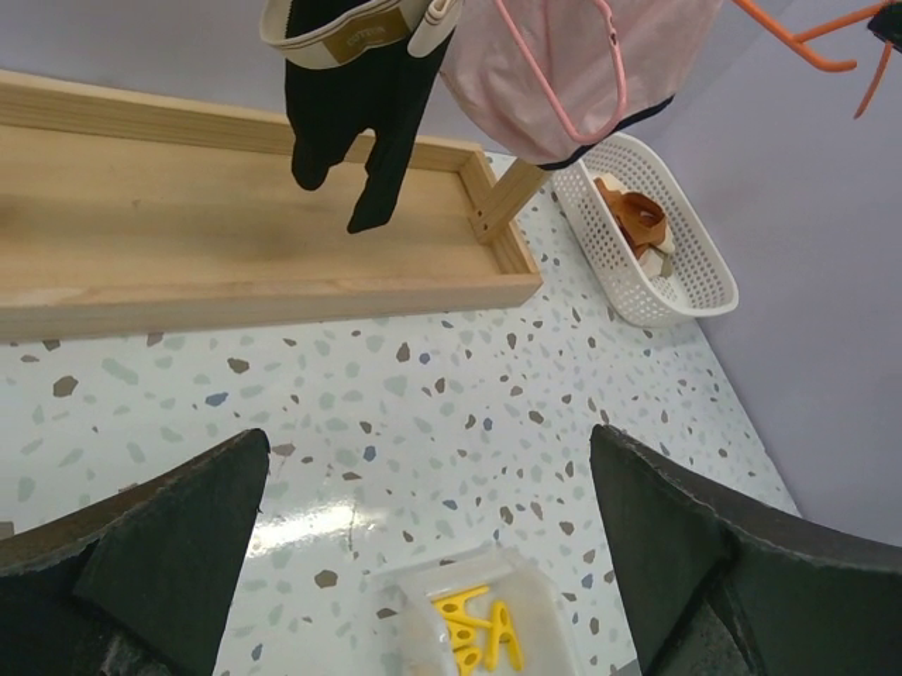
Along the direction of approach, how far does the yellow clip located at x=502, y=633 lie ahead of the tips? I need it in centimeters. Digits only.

5.0

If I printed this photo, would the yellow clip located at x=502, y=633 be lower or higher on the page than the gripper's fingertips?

lower

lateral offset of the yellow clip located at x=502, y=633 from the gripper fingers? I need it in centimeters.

4.6 to the right

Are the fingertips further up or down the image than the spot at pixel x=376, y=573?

up

